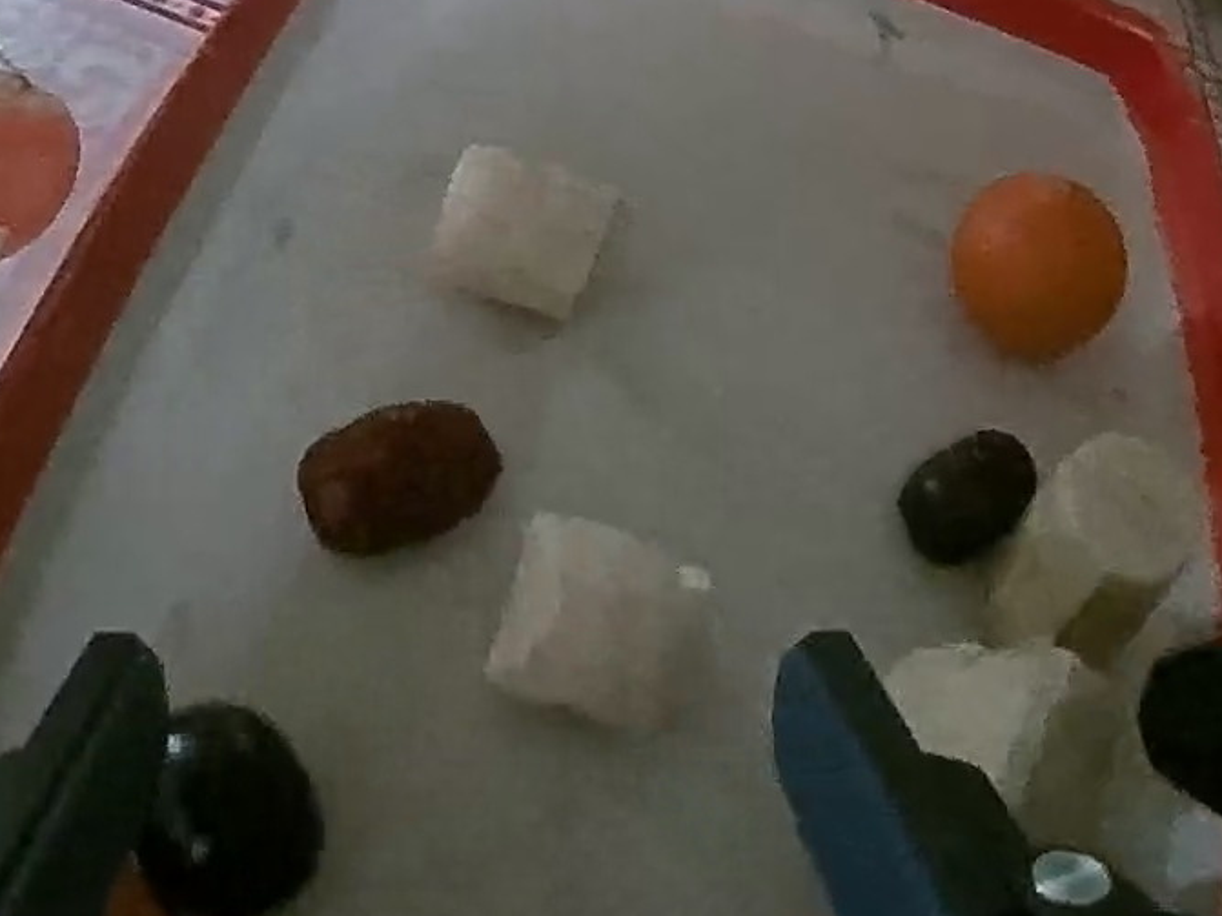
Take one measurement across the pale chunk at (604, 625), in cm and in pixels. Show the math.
True span ≈ 2.5 cm
Edges: (576, 716), (632, 535)
Span in pixels = √((632 − 576)² + (716 − 535)²) = 189 px
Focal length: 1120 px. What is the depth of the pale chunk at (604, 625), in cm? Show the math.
Depth = focal length × true span ÷ span in pixels = 1120 × 2.5 ÷ 189 = 14.8 cm
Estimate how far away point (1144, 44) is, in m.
0.225
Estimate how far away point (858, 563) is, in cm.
17.2
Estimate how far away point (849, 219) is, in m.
0.215
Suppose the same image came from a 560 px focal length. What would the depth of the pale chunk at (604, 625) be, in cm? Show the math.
Depth = focal length × true span ÷ span in pixels = 560 × 2.5 ÷ 189 = 7.4 cm
